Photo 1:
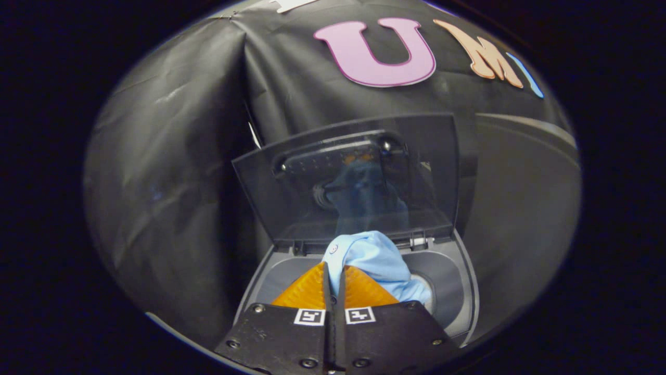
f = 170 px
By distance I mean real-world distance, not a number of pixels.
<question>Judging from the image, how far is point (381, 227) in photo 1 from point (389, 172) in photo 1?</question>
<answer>111 mm</answer>
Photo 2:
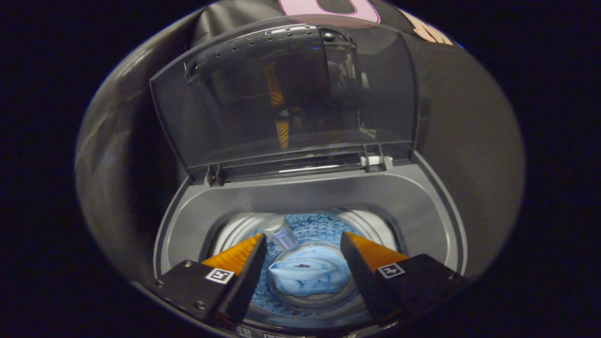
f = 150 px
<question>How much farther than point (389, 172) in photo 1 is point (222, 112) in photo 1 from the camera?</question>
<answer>106 mm</answer>
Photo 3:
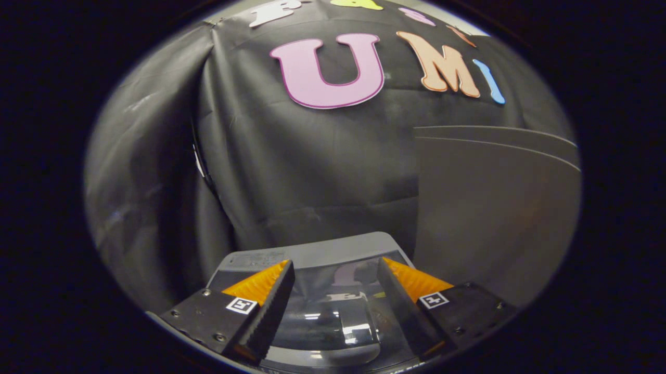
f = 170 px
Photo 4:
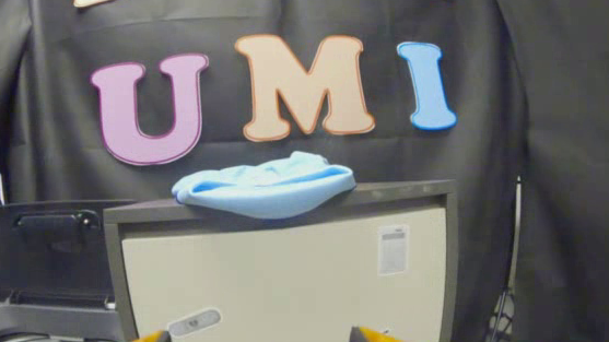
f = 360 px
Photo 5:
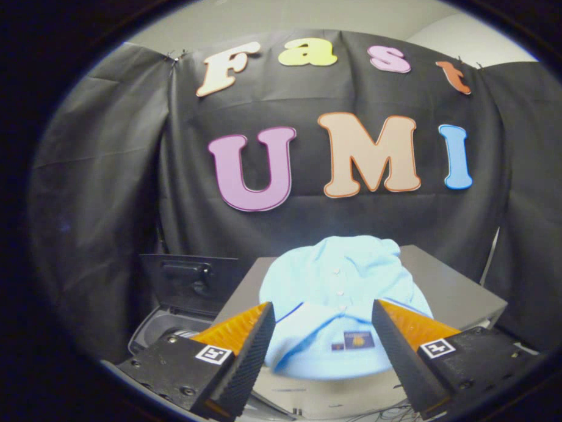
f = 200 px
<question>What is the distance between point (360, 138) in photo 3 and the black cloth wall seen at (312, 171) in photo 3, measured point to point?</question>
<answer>160 mm</answer>
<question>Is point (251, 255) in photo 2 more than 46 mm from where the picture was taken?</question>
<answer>Yes</answer>
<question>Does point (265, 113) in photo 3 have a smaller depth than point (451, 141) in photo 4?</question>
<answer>Yes</answer>
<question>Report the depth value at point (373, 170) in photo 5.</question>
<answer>550 mm</answer>
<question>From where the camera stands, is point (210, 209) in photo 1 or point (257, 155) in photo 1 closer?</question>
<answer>Point (257, 155) in photo 1</answer>
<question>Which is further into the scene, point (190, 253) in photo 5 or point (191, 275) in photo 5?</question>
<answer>Point (190, 253) in photo 5</answer>
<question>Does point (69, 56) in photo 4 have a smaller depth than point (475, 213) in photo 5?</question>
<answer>No</answer>
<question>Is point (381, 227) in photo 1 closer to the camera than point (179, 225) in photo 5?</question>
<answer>Yes</answer>
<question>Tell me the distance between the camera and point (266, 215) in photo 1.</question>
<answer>317 mm</answer>
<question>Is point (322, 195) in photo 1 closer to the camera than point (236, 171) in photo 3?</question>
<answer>Yes</answer>
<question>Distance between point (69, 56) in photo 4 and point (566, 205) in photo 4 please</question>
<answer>1486 mm</answer>
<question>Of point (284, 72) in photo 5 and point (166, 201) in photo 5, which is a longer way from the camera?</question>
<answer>Point (166, 201) in photo 5</answer>
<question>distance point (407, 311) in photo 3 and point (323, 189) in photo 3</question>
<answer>414 mm</answer>
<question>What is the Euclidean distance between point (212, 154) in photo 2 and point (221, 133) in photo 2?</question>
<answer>53 mm</answer>
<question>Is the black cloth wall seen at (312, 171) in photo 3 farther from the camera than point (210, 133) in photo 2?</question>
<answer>Yes</answer>
